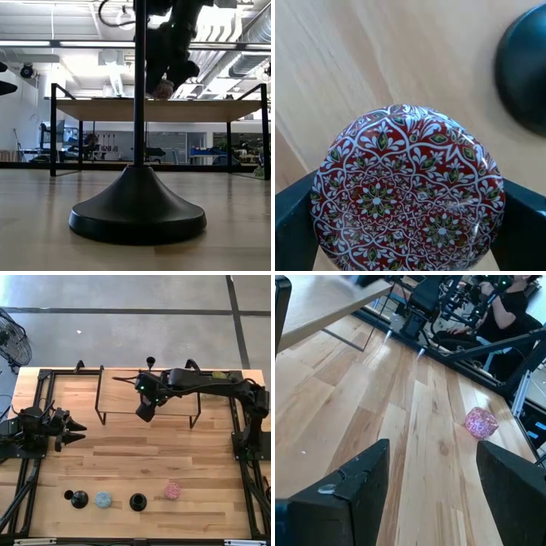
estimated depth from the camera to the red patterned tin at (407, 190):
2.8 inches
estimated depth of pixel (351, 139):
2.7 inches
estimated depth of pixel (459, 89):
5.0 inches
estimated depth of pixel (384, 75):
4.9 inches
